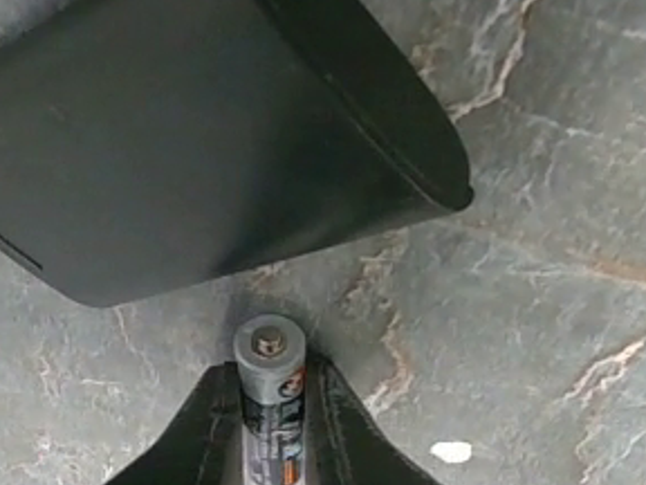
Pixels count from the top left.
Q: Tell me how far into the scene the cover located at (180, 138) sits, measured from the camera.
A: 104 mm.
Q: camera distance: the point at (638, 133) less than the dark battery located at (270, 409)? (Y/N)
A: Y.
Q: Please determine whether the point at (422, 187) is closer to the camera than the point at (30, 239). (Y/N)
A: Y.
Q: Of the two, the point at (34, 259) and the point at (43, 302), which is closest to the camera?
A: The point at (34, 259).
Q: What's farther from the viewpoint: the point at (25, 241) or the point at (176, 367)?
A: The point at (176, 367).
